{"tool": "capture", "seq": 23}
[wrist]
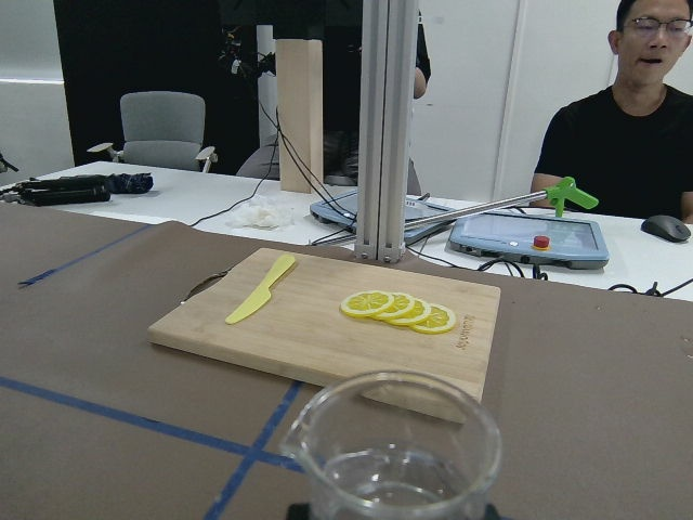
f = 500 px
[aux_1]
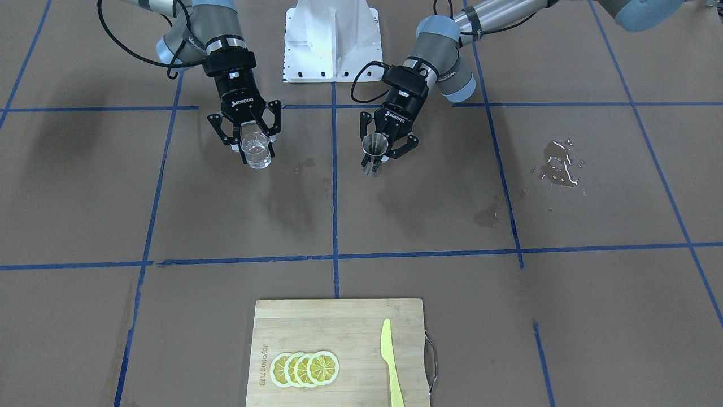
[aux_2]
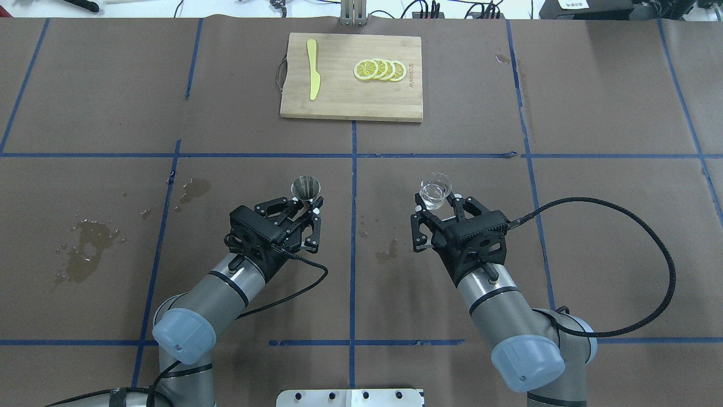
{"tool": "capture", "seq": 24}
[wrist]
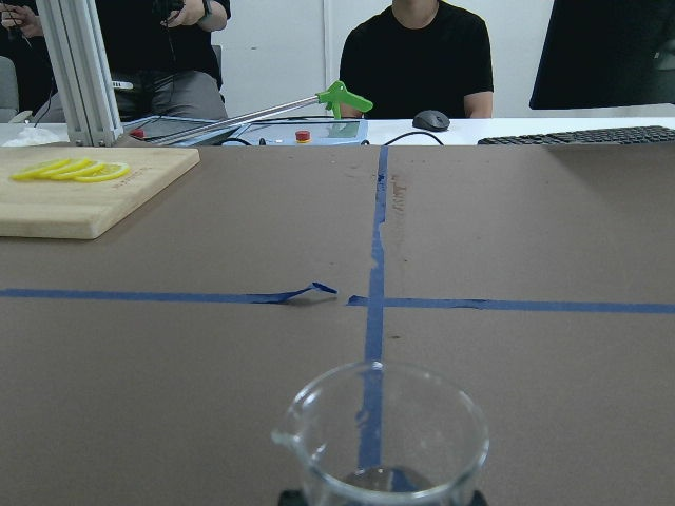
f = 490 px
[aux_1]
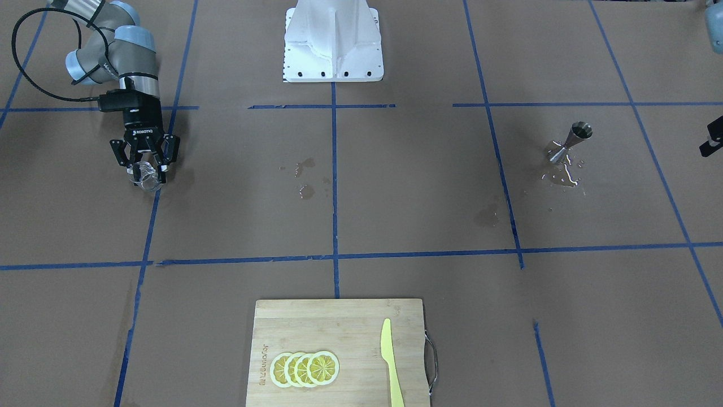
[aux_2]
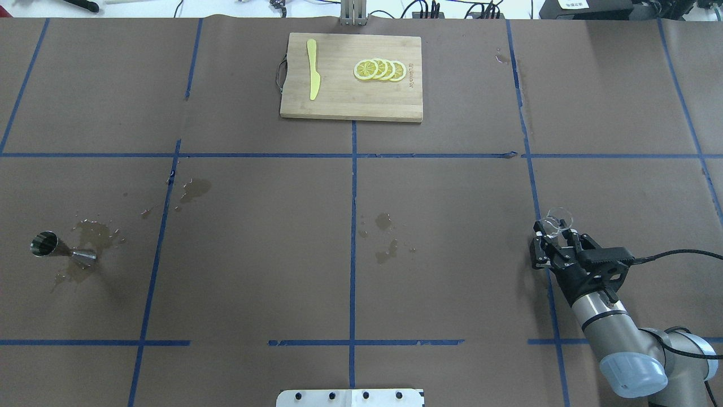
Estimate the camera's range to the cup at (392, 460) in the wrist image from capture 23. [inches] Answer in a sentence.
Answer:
The distance from the camera to the cup at (392, 460) in the wrist image from capture 23 comes out to 5.8 inches.
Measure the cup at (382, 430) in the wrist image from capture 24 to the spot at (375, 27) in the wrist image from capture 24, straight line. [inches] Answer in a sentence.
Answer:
From the cup at (382, 430) in the wrist image from capture 24 to the spot at (375, 27) in the wrist image from capture 24 it is 59.6 inches.
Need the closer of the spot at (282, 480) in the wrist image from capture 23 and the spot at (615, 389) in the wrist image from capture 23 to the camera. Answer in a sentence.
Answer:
Comparing the spot at (282, 480) in the wrist image from capture 23 and the spot at (615, 389) in the wrist image from capture 23, the smaller distance from the camera belongs to the spot at (282, 480) in the wrist image from capture 23.
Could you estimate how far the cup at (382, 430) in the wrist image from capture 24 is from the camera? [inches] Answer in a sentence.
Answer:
The range from the camera to the cup at (382, 430) in the wrist image from capture 24 is 8.5 inches.
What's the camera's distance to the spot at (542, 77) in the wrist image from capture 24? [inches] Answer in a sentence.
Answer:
The depth of the spot at (542, 77) in the wrist image from capture 24 is 26.4 inches.
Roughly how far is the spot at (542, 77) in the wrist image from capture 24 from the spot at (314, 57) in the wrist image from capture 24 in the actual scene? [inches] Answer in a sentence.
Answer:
In the real scene, the spot at (542, 77) in the wrist image from capture 24 and the spot at (314, 57) in the wrist image from capture 24 are separated by 76.4 inches, point to point.
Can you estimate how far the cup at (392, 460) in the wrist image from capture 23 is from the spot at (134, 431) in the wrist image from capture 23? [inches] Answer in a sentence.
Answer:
The cup at (392, 460) in the wrist image from capture 23 lies at a distance from the spot at (134, 431) in the wrist image from capture 23 of about 12.7 inches.
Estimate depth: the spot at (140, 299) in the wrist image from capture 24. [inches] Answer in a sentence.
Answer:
The distance between the lens and the spot at (140, 299) in the wrist image from capture 24 is 12.7 inches.
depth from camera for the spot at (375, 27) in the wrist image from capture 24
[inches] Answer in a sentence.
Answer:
The distance from the camera to the spot at (375, 27) in the wrist image from capture 24 comes out to 59.6 inches.
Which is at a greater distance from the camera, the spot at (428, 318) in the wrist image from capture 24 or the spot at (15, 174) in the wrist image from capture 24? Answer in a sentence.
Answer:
In terms of distance to the camera, between the spot at (428, 318) in the wrist image from capture 24 and the spot at (15, 174) in the wrist image from capture 24 the larger belongs to the spot at (15, 174) in the wrist image from capture 24.
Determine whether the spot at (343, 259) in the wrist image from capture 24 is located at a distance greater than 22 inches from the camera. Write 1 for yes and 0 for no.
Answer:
0
